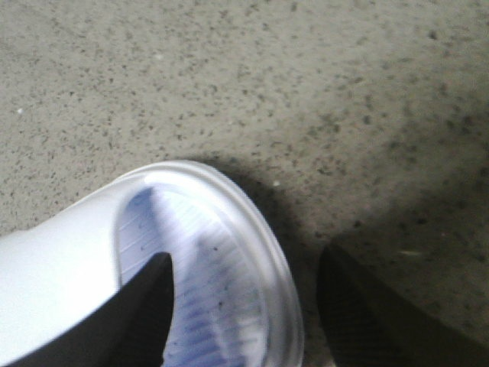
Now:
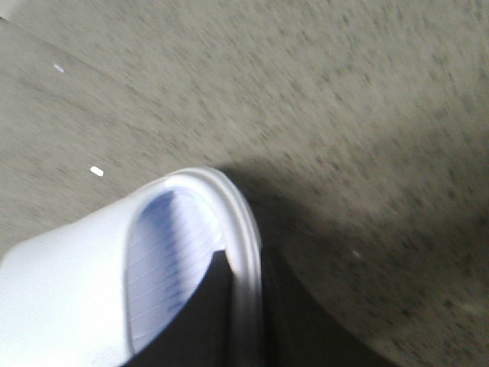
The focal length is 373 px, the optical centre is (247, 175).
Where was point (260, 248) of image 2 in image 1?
on the gripper
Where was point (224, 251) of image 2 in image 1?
moved
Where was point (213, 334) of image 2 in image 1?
on the gripper
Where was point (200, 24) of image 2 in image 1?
out of view
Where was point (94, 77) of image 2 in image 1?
out of view
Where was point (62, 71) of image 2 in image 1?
out of view
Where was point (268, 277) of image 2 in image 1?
on the gripper
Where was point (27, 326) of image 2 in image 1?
out of view
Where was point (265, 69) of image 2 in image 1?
out of view
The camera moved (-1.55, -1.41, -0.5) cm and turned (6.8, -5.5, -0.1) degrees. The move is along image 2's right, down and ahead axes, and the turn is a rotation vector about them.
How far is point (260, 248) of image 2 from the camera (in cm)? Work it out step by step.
Same point in image 1: it moves with the camera, so can't triangulate
Depth ≈ 11.1 cm
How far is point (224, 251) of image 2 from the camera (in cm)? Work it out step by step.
Same point in image 1: it moved, so can't triangulate
Depth ≈ 11.1 cm
